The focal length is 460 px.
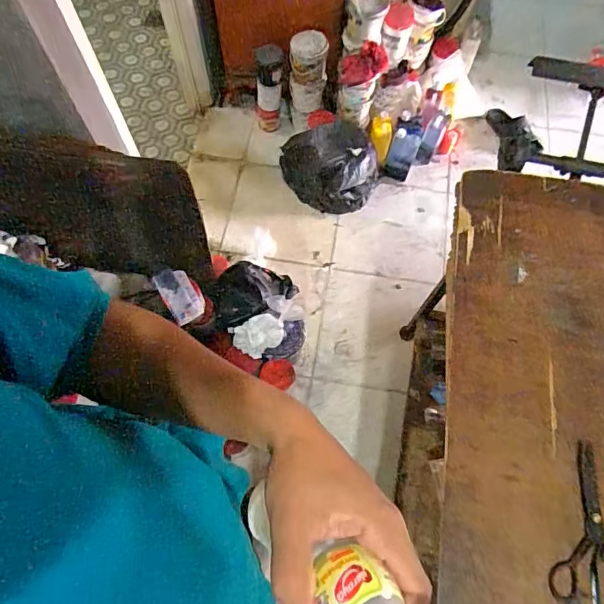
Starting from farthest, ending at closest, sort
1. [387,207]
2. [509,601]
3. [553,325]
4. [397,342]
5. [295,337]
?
[387,207]
[397,342]
[295,337]
[553,325]
[509,601]

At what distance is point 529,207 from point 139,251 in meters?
0.958

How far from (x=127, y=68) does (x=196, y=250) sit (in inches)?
50.16

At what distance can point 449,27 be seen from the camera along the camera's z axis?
184.7 cm

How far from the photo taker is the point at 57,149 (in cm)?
105.3

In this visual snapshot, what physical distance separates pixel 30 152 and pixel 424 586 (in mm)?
1147

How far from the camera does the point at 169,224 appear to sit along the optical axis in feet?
3.993

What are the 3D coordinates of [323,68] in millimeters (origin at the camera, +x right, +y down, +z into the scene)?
(73, -806, 1595)

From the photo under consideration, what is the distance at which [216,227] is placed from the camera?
1638 mm

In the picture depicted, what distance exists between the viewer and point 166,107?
198.1 cm

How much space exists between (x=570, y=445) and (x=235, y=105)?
169.5cm

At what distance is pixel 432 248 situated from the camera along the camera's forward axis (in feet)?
5.502

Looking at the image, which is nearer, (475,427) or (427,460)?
(475,427)

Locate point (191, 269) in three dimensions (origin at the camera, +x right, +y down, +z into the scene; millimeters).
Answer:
(-312, -92, 1306)

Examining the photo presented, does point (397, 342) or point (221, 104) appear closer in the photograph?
point (397, 342)

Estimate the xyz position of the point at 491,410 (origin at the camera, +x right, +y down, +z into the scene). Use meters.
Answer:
(0.287, 0.164, 0.697)

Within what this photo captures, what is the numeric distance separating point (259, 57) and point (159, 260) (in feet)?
2.953

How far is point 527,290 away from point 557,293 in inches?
1.99

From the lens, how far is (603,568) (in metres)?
0.605

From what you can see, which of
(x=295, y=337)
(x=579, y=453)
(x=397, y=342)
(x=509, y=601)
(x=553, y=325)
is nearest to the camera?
(x=509, y=601)

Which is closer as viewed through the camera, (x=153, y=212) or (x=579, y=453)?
(x=579, y=453)

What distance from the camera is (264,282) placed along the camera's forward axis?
139.9 cm

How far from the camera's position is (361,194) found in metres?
1.646
